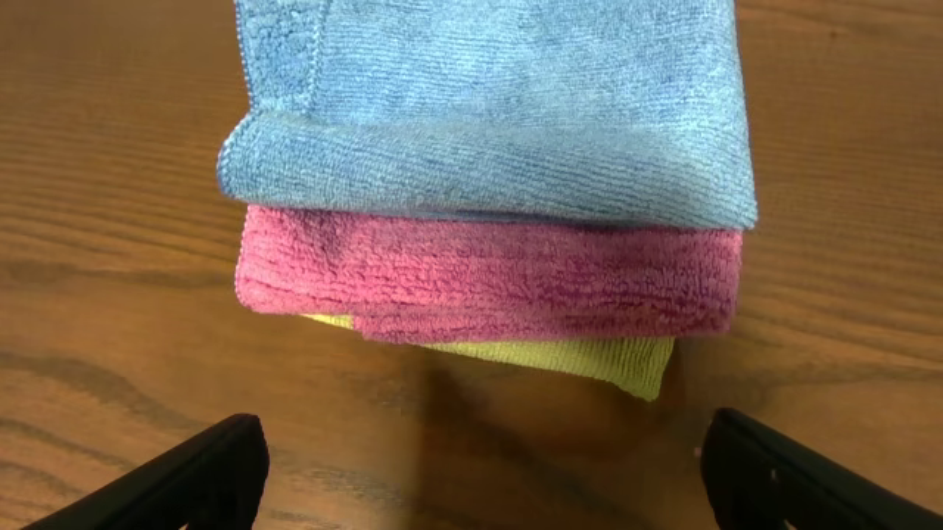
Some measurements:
Relative to the gripper's current aim, how far over and up or down is the magenta cloth @ (486,280)? 0.4cm to the right, then 0.5cm up.
Where does the folded blue cloth @ (486,102) sit relative to the end effector, in its frame, along all three axes? 0.4cm to the right, then 5.3cm up, then 8.1cm forward.
How far the fingers are from the yellow-green cloth @ (591,361)? 8.2cm.
